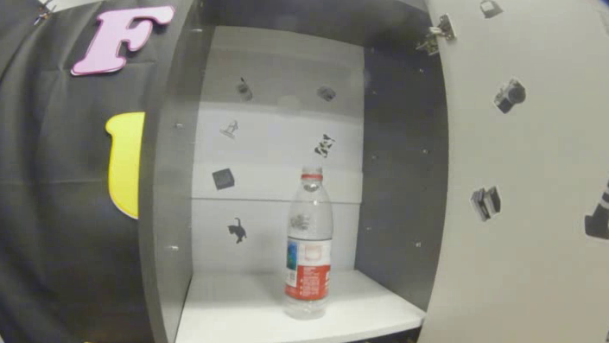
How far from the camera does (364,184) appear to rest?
602 millimetres

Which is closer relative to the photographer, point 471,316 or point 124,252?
point 471,316

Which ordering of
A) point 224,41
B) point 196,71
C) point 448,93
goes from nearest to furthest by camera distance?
1. point 448,93
2. point 196,71
3. point 224,41

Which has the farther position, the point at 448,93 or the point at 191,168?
the point at 191,168

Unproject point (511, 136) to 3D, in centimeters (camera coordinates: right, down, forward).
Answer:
(23.4, -5.7, 24.8)

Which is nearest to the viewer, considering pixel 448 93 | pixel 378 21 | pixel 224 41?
pixel 448 93

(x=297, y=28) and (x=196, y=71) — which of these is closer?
(x=196, y=71)

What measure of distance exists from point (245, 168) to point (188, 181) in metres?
0.13

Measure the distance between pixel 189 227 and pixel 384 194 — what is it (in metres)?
0.38

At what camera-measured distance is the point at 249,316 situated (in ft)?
1.09

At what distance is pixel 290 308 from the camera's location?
1.124 feet

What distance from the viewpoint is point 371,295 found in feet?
1.41

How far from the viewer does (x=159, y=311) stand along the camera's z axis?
218 mm

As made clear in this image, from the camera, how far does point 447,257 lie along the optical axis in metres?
0.32

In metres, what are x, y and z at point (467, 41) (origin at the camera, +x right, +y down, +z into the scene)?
(0.228, -0.224, 0.300)

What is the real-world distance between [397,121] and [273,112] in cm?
25.3

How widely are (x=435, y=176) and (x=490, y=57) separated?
21.9 centimetres

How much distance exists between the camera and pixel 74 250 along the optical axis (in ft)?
1.64

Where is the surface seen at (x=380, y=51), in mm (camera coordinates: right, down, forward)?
(172, -319, 563)

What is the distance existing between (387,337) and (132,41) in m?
1.11

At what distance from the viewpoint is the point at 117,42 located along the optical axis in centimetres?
63.4

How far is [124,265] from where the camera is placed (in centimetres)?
55.0

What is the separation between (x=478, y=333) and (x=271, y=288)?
356 mm
